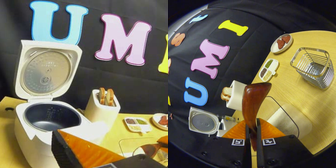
**which is nearer, the point at [18, 75] or the point at [42, 95]
Tell me briefly.**
The point at [18, 75] is in front.

**Please report the distance between the lens and the point at [91, 89]. Roughly is fine. Tell me briefly.**
Around 999 millimetres.

**What's the camera's distance to the white rice cooker at [39, 142]? Roughly is fine. Tell me briefly.**
Maybe 362 millimetres.

**Need depth of the point at [123, 28] from the camera. Roughly is fine. Tell me briefly.**
899 millimetres from the camera.

**Give me the range from the camera to the point at [47, 130]. Roughly is fine. Tell me briefly.**
Close to 607 millimetres.

**Depth reading at the point at [144, 15]? Roughly is fine. Tell me briefly.**
Around 895 millimetres.

**What is the depth value of the point at [81, 109]? Roughly is fine. Tell me briefly.**
Around 1035 millimetres.

